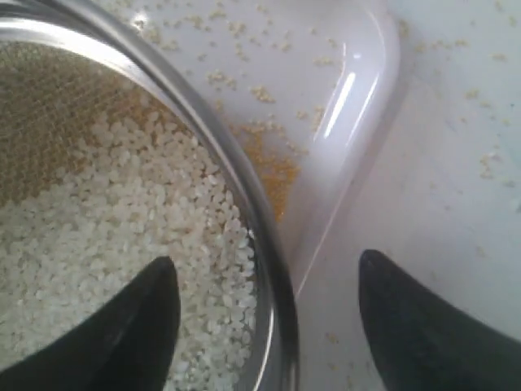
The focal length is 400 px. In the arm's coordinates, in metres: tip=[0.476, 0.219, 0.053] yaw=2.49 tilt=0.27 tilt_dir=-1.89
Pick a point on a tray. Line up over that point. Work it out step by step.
Tray: at (358, 90)
Where the gripper would land: (269, 267)
Gap right in the image: about 0.031 m
Gap up in the image: about 0.064 m
Image right, in the arm's axes = (cos(yaw), sin(yaw)) = (cos(2.49), sin(2.49)) = (-0.795, 0.606)
Image up, in the arm's axes = (-sin(yaw), cos(yaw)) = (-0.606, -0.795)
Move = gap right * image right + gap up * image up = 0.031 * (-0.795, 0.606) + 0.064 * (-0.606, -0.795) = (-0.063, -0.032) m
New position = tip + move = (0.476, 0.219) + (-0.063, -0.032) = (0.413, 0.187) m
Distance to move = sqrt((-0.063)^2 + (-0.032)^2) = 0.071 m
Lined up before moving (within 0.02 m)? 0.071 >= 0.02, so no
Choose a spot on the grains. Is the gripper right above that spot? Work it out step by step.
Grains: at (123, 236)
Where the gripper would land: (269, 267)
Gap right in the image: about -0.054 m
Gap up in the image: about 0.009 m
Image right, in the arm's axes = (cos(yaw), sin(yaw)) = (cos(2.49), sin(2.49)) = (-0.795, 0.606)
Image up, in the arm's axes = (-sin(yaw), cos(yaw)) = (-0.606, -0.795)
Move = gap right * image right + gap up * image up = -0.054 * (-0.795, 0.606) + 0.009 * (-0.606, -0.795) = (0.037, -0.040) m
New position = tip + move = (0.476, 0.219) + (0.037, -0.040) = (0.513, 0.179) m
Distance to move = sqrt(0.037^2 + (-0.040)^2) = 0.054 m
Lined up (within 0.02 m)? 0.054 >= 0.02, so no
